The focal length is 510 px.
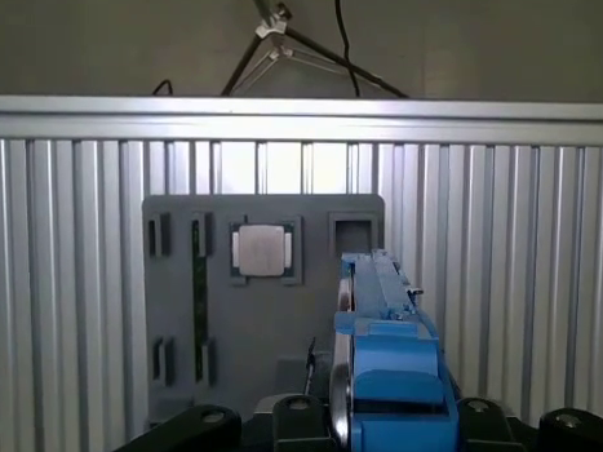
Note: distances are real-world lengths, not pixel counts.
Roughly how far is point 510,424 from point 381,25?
1.238m

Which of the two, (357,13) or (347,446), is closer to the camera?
(347,446)

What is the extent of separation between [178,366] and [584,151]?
39.9 cm

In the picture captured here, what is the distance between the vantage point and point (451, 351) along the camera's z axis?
1.458 feet

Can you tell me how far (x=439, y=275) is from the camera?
0.442 meters

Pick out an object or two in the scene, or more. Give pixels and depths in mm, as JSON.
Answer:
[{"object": "disk", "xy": [391, 393], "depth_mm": 112}, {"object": "chip", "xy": [262, 249], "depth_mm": 425}]

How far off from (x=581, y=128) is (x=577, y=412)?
1.268 ft

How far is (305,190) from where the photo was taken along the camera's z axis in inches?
17.33

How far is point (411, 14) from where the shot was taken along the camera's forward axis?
121.9cm

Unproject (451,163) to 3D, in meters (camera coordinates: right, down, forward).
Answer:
(0.129, -0.054, 0.434)

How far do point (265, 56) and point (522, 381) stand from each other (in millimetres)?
925

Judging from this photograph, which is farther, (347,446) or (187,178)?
(187,178)

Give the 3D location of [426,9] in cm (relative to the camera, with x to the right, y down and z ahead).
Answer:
(30.5, -52.8, 121.7)

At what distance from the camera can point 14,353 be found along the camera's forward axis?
46.5cm

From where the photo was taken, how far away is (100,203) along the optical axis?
44.9 cm

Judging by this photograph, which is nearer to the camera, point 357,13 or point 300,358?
point 300,358

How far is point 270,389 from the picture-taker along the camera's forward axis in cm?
44.7

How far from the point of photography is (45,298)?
0.457 m
